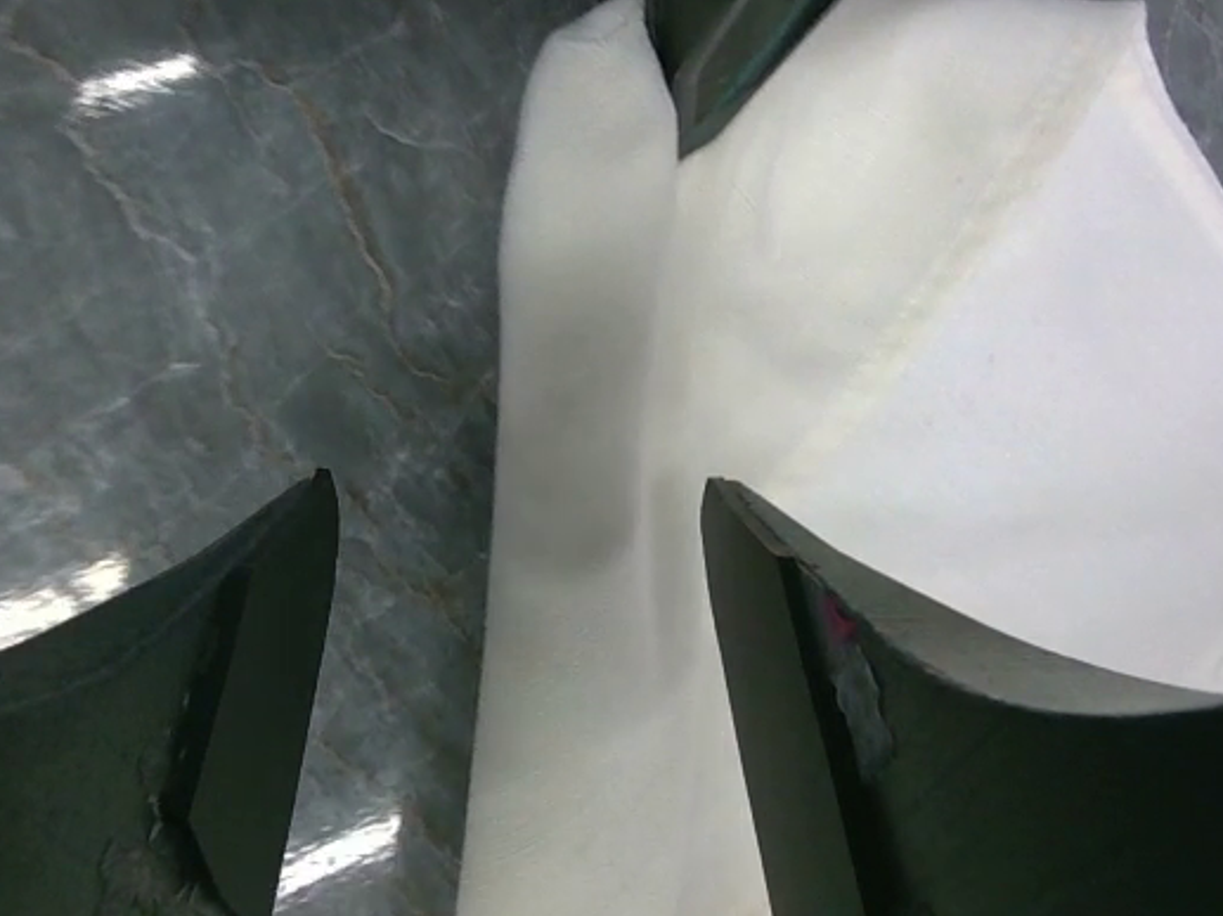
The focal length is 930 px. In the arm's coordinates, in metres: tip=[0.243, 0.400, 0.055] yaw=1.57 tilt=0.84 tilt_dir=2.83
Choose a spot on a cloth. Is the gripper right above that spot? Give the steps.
Cloth: at (952, 301)
Going straight down, the gripper lands at: (457, 463)
Gap right in the picture ≈ 0.120 m
Gap up in the picture ≈ 0.031 m
Picture right, in the arm's axes = (cos(yaw), sin(yaw)) = (cos(1.57), sin(1.57)) = (0.001, 1.000)
Picture up, in the arm's axes = (-sin(yaw), cos(yaw)) = (-1.000, 0.001)
Move = gap right × picture right + gap up × picture up = 0.120 × (0.001, 1.000) + 0.031 × (-1.000, 0.001) = (-0.031, 0.120) m
Goal = tip + move = (0.243, 0.400) + (-0.031, 0.120) = (0.212, 0.520) m
Length of the move = √((-0.031)² + 0.120²) = 0.124 m
Lined up (within 0.02 m)? 0.124 ≥ 0.02, so no
